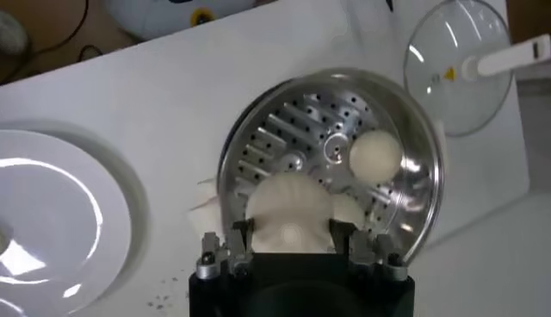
[request] Determine whether the steamer at (x=301, y=139) is positioned at a distance of less than 96 centimeters from the camera. (Y/N)
[reply] Y
[request] Determine whether pixel (x=362, y=192) is positioned at a distance of less than 90 centimeters from the camera. (Y/N)
[reply] Y
[request] Determine whether pixel (x=461, y=152) is positioned at a distance of less than 40 centimeters from the camera. (Y/N)
[reply] N
[request] Determine whether pixel (x=93, y=265) is positioned at a distance of less than 30 centimeters from the camera. (Y/N)
[reply] N
[request] Determine whether pixel (x=462, y=71) is positioned at a distance of less than 100 centimeters from the camera. (Y/N)
[reply] Y
[request] Determine whether pixel (x=442, y=35) is positioned at a distance of less than 110 centimeters from the camera. (Y/N)
[reply] Y
[request] how far between pixel (x=462, y=71) and the steamer at (x=301, y=139)
In centimetres, please.
[reply] 44.0
